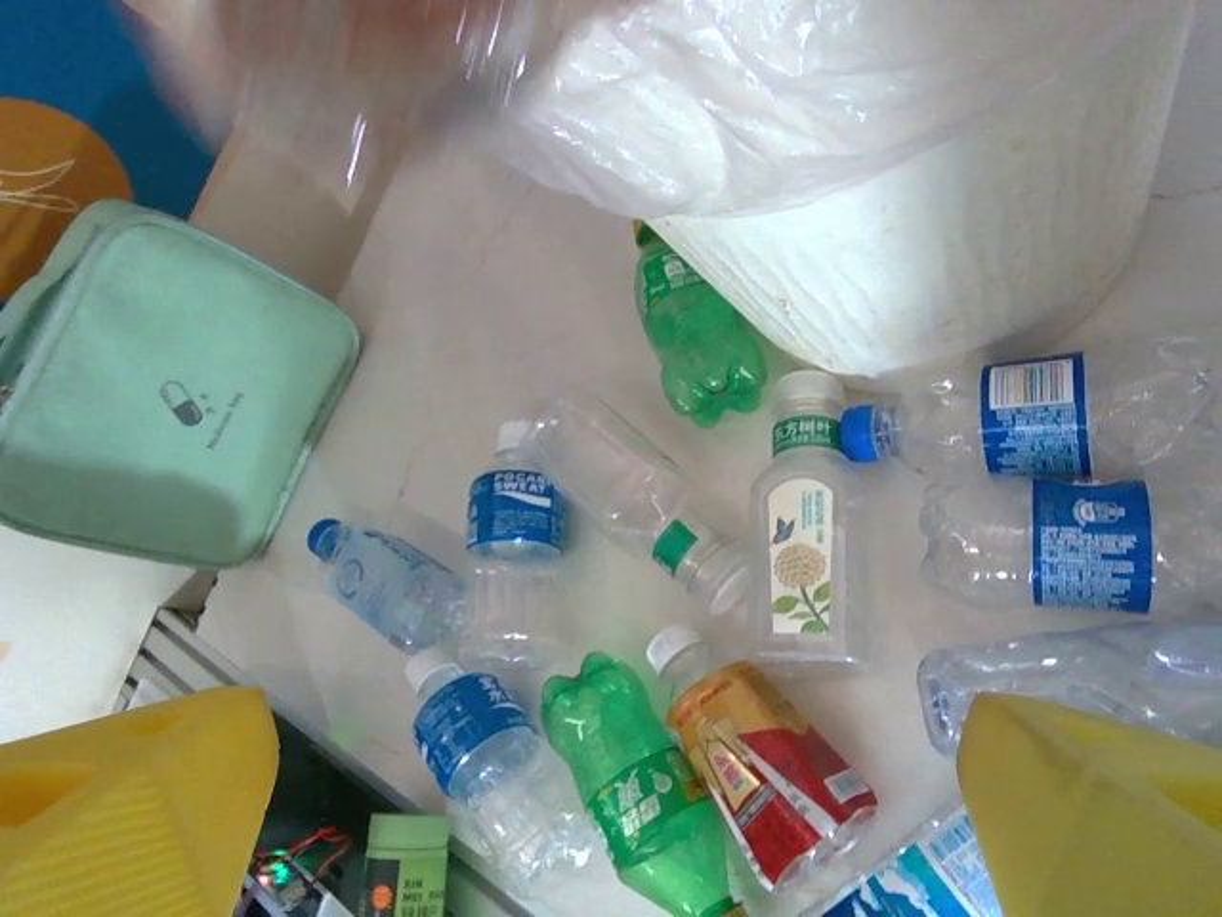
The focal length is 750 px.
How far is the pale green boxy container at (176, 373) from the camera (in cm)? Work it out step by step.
Actual size ≈ 25.3 cm
Opposite edges: (77, 544), (224, 243)
Apparent size = √((224 − 77)² + (544 − 243)²) = 335 px
Depth = focal length × actual size ÷ apparent size = 750 × 25.3 ÷ 335 = 56.6 cm
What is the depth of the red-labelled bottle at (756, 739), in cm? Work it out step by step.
Actual size ≈ 12.7 cm
Opposite edges: (687, 627), (829, 856)
Apparent size = √((829 − 687)² + (856 − 627)²) = 269 px
Depth = focal length × actual size ÷ apparent size = 750 × 12.7 ÷ 269 = 35.4 cm
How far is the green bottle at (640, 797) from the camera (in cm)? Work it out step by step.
Actual size ≈ 5.3 cm
Opposite edges: (596, 820), (692, 771)
Apparent size = √((692 − 596)² + (820 − 771)²) = 108 px
Depth = focal length × actual size ÷ apparent size = 750 × 5.3 ÷ 108 = 36.8 cm
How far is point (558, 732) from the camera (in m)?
0.406
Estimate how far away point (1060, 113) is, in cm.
22.2
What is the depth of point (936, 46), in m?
0.180
